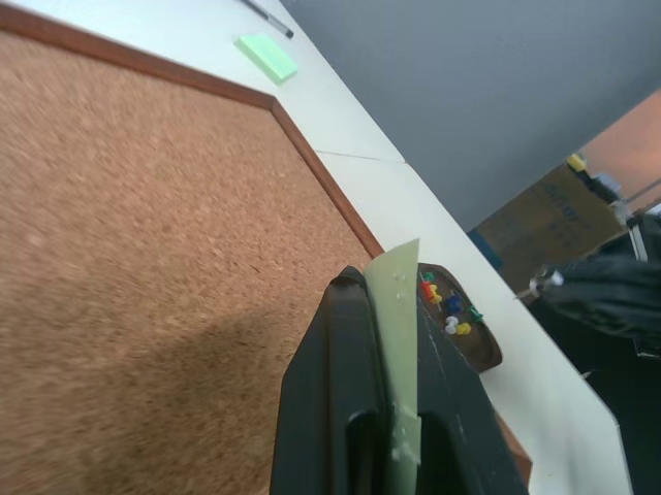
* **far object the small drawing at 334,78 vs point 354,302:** no small drawing visible
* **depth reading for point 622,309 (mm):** 172
